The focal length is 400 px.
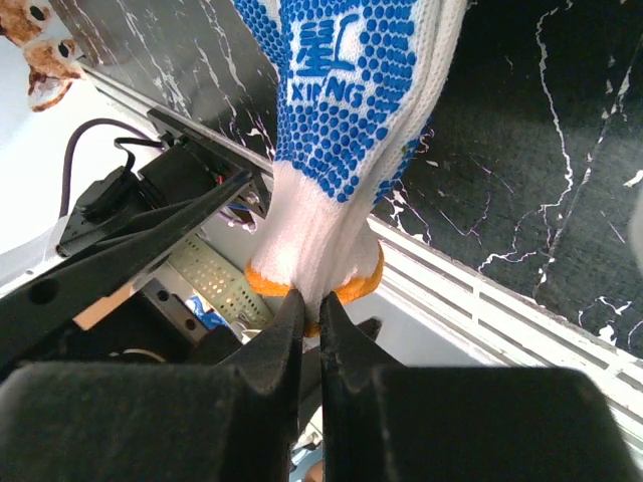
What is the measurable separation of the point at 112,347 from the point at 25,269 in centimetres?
23.2

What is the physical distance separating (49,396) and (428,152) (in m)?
0.169

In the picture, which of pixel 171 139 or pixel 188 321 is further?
pixel 171 139

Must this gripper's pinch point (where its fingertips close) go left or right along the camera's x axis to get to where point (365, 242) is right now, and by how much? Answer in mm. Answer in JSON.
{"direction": "right", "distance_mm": 18}

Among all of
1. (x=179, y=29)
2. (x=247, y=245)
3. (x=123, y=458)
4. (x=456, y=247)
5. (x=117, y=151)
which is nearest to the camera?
(x=123, y=458)

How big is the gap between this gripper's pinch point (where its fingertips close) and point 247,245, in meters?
0.430

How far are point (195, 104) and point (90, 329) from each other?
24.2 centimetres

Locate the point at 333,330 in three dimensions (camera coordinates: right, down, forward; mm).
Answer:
(3, 21, 98)

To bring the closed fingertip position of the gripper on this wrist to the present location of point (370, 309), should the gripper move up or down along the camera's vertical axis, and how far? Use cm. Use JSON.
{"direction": "down", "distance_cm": 4.1}

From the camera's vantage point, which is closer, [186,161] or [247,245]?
[186,161]

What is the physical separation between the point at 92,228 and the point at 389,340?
0.951 ft

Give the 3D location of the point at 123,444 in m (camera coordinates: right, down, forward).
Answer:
(-0.015, 0.015, 0.029)

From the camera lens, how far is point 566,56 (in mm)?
110

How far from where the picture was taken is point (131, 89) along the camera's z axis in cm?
46.2

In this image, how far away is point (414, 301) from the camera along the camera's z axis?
292 mm

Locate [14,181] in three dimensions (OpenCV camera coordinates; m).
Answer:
(-0.450, -0.094, 0.570)

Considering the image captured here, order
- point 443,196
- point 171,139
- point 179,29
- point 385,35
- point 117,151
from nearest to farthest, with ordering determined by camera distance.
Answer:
point 385,35
point 443,196
point 179,29
point 171,139
point 117,151

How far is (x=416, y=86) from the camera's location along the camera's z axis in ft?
0.321

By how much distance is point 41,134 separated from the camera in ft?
1.864

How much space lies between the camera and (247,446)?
0.039 metres

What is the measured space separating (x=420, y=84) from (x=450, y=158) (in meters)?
0.078

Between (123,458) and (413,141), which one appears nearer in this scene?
(123,458)

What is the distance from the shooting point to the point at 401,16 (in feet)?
0.309

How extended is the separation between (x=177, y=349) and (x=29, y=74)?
54.0 cm

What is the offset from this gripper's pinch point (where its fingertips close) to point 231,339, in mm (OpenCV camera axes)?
(-46, 31, 60)

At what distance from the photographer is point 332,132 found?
116 mm

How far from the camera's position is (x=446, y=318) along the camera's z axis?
275mm
